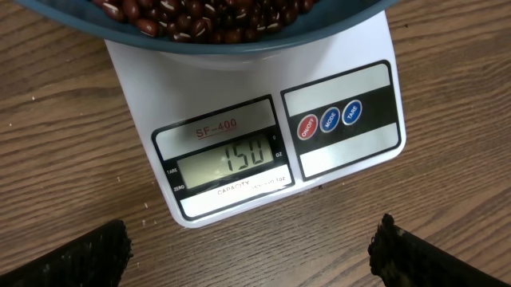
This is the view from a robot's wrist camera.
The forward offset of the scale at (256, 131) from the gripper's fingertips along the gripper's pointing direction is 63 mm.
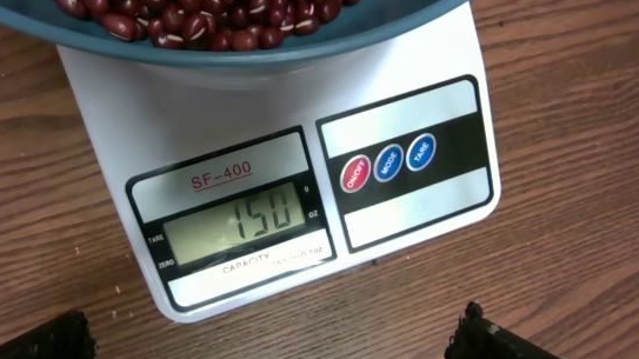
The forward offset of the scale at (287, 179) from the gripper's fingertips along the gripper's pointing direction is 64 mm.
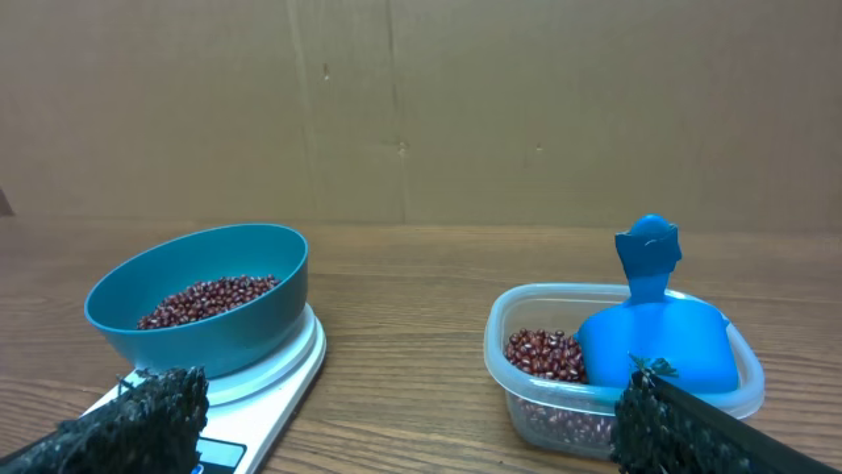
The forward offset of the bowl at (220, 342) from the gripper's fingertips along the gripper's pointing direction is 161 mm.
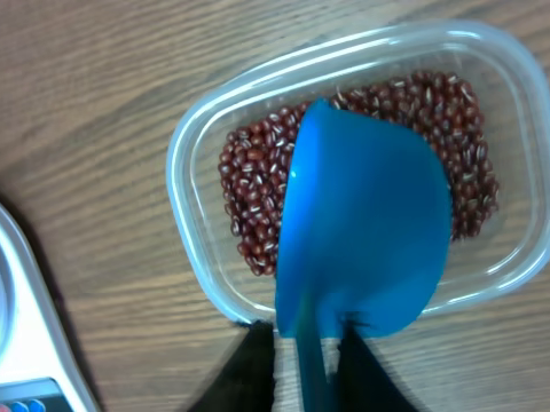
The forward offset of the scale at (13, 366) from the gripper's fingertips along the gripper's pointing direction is 112 mm.
